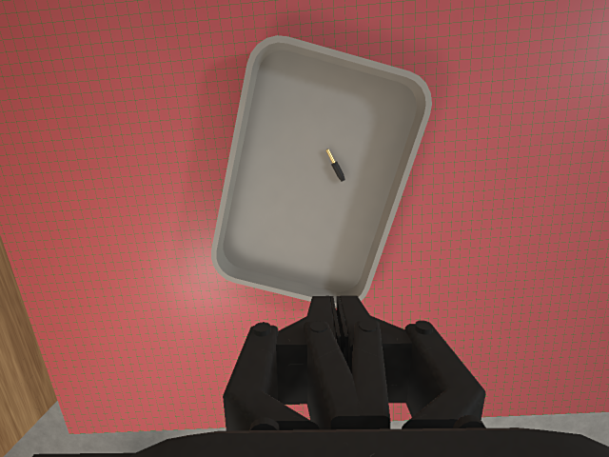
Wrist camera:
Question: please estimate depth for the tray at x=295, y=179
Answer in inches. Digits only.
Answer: 15.7

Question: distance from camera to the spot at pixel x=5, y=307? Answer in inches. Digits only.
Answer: 20.7

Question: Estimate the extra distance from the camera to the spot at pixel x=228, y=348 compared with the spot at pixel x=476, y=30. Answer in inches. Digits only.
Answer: 4.7

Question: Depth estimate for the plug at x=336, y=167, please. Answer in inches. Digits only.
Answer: 15.2

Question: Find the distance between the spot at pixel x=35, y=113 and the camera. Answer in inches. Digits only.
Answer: 15.3

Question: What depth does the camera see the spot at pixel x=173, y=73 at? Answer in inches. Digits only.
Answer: 14.7

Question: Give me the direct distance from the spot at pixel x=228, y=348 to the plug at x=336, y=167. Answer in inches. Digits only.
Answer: 11.8

